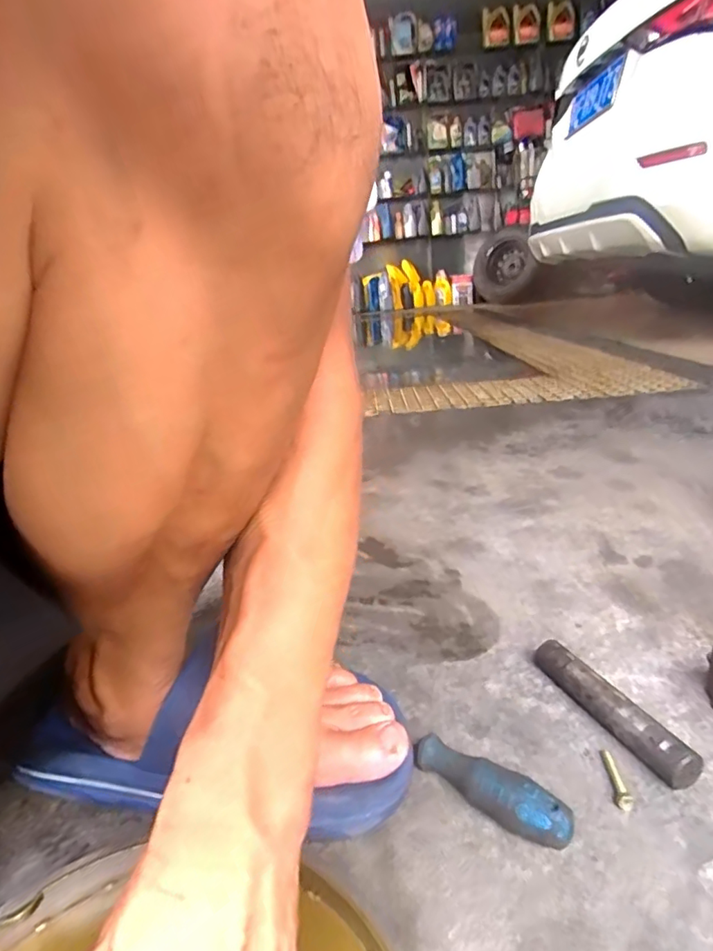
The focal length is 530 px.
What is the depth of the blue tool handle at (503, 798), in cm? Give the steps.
Opposite edges: (421, 737), (570, 842)
Real span ≈ 10.8 cm
Span in pixels = √((570 − 421)² + (842 − 737)²) = 182 px
Depth = focal length × real span / span in pixels = 530 × 10.8 / 182 = 31.5 cm
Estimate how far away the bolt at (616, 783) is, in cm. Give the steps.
Opposite edges: (599, 751), (629, 811)
Real span ≈ 4.1 cm
Span in pixels = √((629 − 599)² + (811 − 751)²) = 67 px
Depth = focal length × real span / span in pixels = 530 × 4.1 / 67 = 32.4 cm
